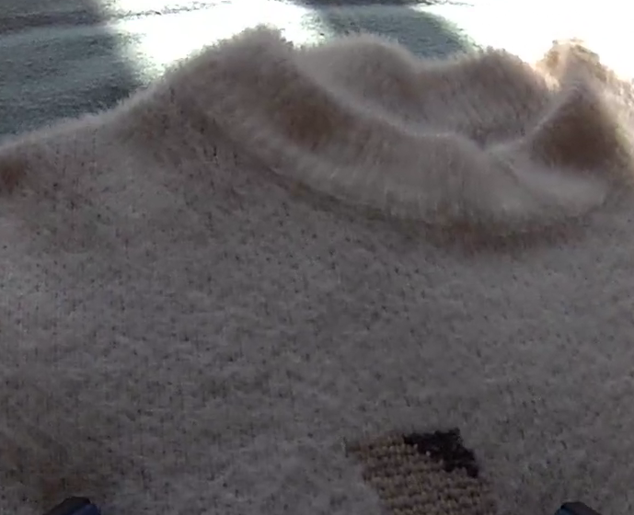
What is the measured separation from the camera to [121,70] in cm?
23.7

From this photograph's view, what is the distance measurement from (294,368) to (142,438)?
3.8cm

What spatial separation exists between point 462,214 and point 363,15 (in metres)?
0.12

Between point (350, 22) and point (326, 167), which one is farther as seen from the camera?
point (350, 22)

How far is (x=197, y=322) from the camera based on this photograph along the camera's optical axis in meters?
0.16

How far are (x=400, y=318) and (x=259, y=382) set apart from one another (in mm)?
39

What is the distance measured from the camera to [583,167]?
21.4cm

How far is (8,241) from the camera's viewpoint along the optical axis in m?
0.17

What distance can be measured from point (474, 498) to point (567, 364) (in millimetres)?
46

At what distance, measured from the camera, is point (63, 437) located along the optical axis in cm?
14.1

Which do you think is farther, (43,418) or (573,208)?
(573,208)

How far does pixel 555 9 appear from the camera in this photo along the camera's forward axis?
29.9 centimetres

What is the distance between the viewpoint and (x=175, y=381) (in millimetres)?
152

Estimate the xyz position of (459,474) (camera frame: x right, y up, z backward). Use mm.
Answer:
(32, -48, -145)

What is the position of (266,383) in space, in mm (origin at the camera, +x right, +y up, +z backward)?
(-12, -29, -153)

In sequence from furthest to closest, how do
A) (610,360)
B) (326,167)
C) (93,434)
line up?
(326,167) → (610,360) → (93,434)

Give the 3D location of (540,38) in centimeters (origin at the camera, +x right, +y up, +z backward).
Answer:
(9.7, 9.9, -28.2)

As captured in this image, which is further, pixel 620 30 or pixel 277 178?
pixel 620 30

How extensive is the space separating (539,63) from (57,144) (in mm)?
173

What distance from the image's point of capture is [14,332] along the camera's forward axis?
0.513 feet

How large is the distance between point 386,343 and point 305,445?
33 mm

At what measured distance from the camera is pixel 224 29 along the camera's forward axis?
10.14 inches

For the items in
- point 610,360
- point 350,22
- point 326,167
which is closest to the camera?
point 610,360
